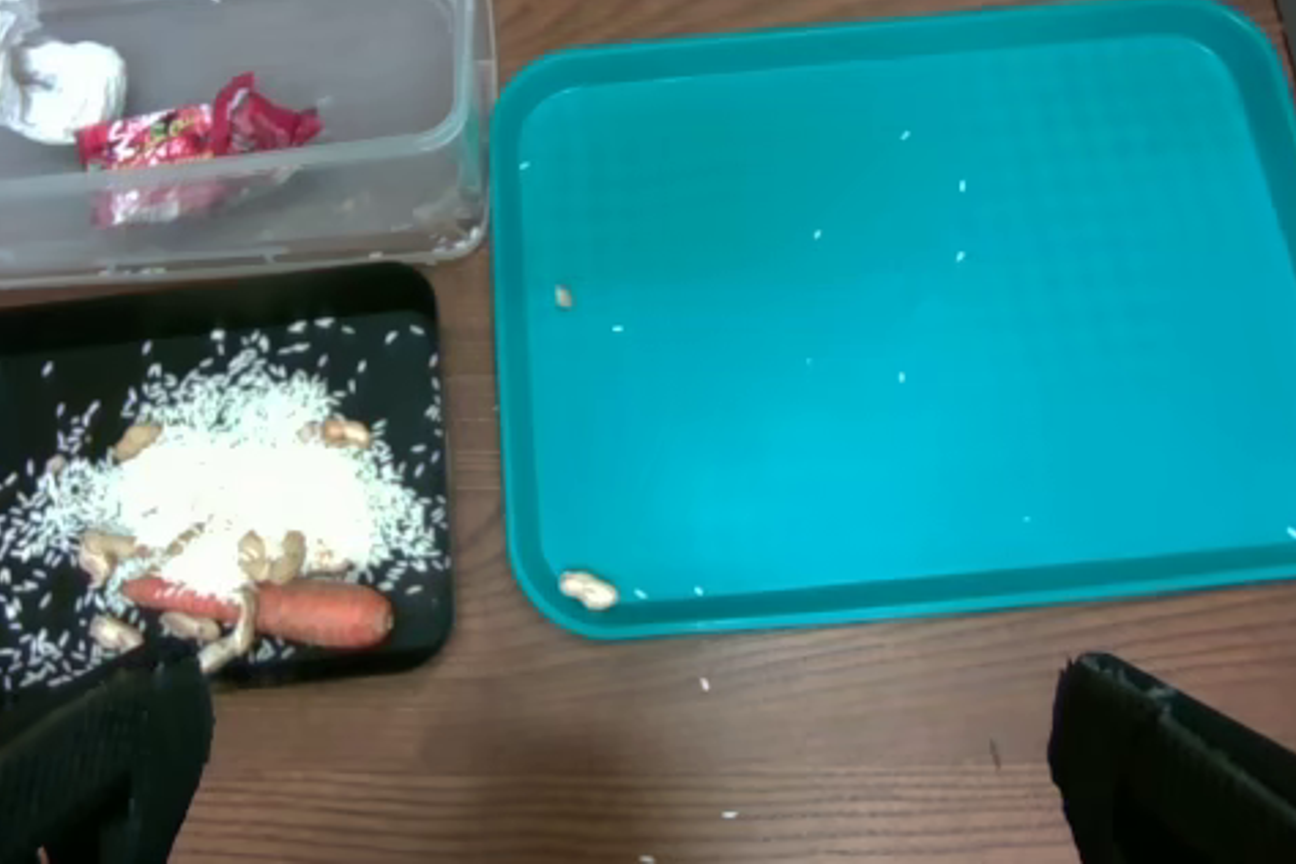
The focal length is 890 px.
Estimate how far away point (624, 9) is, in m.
0.500
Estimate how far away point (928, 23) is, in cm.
47.3
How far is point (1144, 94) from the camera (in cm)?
47.0
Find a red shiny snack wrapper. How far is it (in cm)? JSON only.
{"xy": [184, 135], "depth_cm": 46.0}
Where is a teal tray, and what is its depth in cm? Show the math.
Location: (950, 370)
Opposite edges: (914, 21), (968, 609)
Apparent size = √((968 − 914)² + (609 − 21)²) = 590 px
Actual size ≈ 30.5 cm
Distance = focal length × actual size ÷ apparent size = 890 × 30.5 ÷ 590 = 46.0 cm
